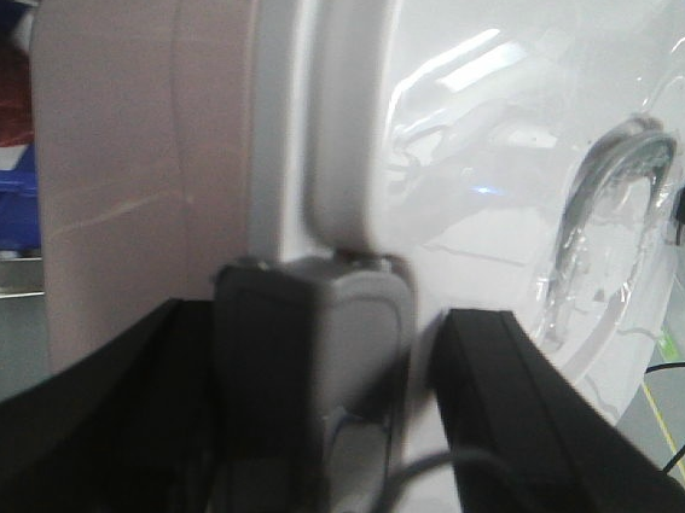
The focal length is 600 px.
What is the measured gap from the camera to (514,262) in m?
0.145

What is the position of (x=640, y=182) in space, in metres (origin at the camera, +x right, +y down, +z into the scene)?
(0.095, -0.024, 0.192)

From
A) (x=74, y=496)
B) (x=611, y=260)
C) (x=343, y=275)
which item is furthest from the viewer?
(x=611, y=260)

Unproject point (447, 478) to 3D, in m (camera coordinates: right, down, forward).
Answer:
(0.027, 0.058, 0.162)

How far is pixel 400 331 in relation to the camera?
10.3 centimetres

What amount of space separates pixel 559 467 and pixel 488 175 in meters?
0.066

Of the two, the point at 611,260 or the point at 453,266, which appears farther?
the point at 611,260

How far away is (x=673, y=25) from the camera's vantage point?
17.5 centimetres

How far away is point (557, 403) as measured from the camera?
0.083m

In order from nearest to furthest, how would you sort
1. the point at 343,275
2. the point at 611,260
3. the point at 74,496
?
the point at 74,496 < the point at 343,275 < the point at 611,260

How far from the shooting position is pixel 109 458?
0.072m

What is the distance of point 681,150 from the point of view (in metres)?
0.221

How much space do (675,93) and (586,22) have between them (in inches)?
3.28

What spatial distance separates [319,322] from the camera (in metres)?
0.086

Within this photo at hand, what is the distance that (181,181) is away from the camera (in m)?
0.101

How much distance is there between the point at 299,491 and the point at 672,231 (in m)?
0.238

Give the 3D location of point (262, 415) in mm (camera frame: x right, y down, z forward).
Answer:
(-12, 25, 94)

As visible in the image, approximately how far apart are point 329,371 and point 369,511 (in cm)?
4.2

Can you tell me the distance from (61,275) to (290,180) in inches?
2.47

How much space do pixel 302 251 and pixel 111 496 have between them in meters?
0.044

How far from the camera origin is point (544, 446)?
0.245 ft

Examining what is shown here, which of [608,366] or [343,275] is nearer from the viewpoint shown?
[343,275]
